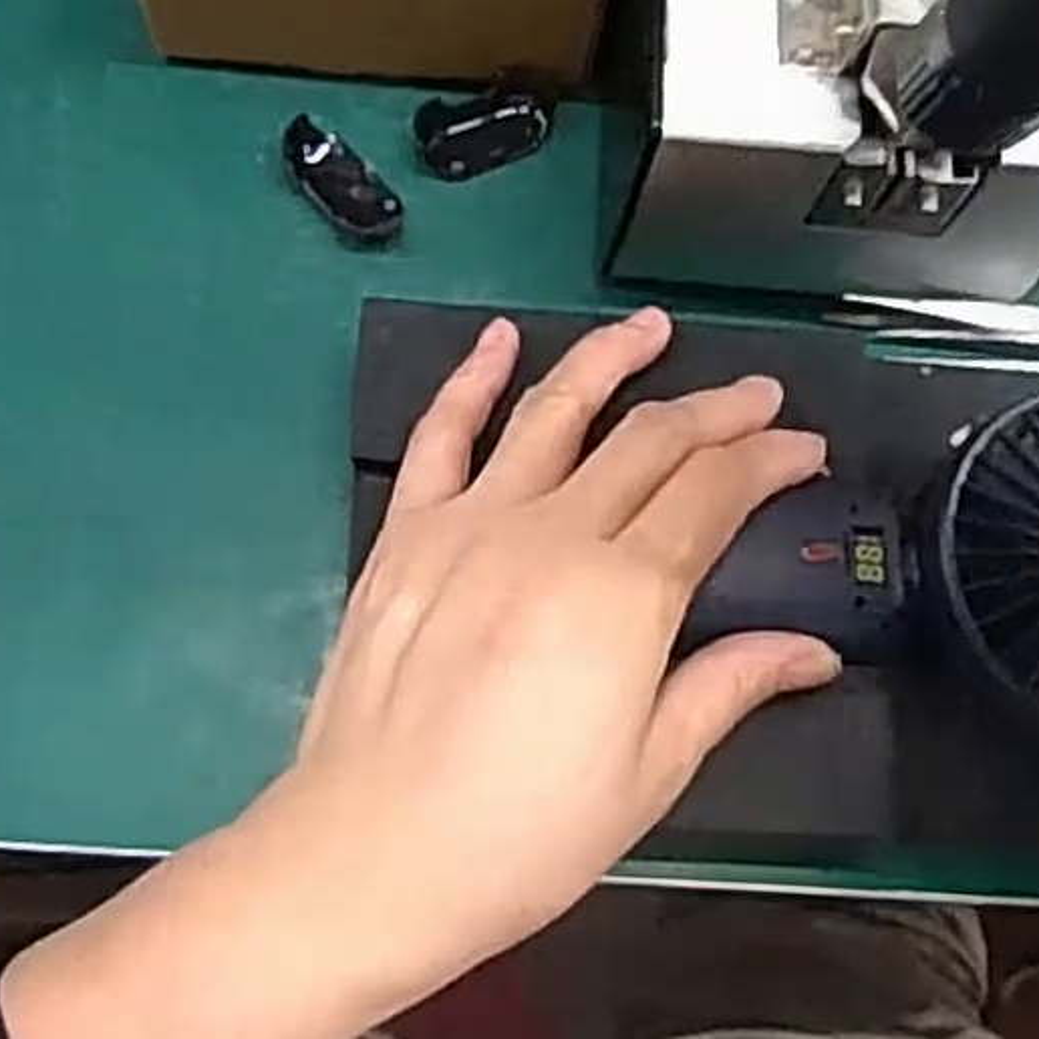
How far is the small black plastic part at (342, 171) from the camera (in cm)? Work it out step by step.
Edge pixels: (284, 128), (395, 239)
Actual size ≈ 4.7 cm
Apparent size = √((395 − 284)² + (239 − 128)²) = 157 px
Focal length ≈ 1290 px
Distance from the camera = focal length × actual size / apparent size = 1290 × 4.7 / 157 = 38.6 cm
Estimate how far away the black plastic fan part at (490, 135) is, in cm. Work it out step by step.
Edge pixels: (415, 142), (552, 127)
Actual size ≈ 4.2 cm
Apparent size = √((552 − 415)² + (142 − 127)²) = 138 px
Distance from the camera = focal length × actual size / apparent size = 1290 × 4.2 / 138 = 39.3 cm
